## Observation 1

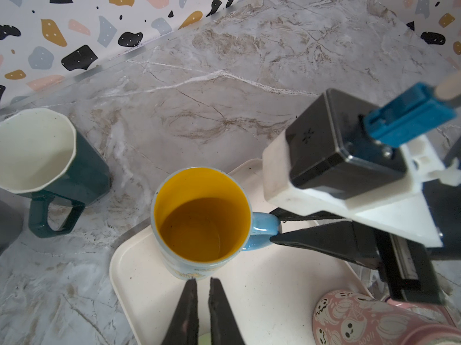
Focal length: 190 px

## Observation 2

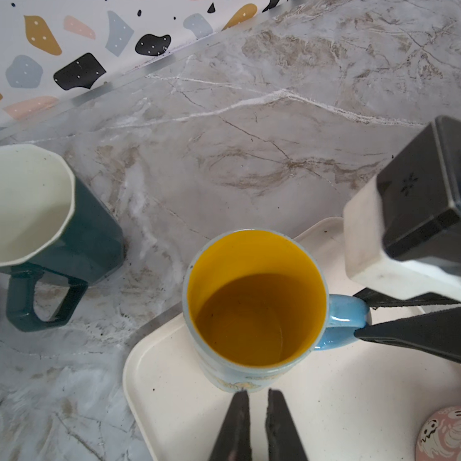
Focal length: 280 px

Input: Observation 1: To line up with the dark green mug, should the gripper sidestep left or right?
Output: Left.
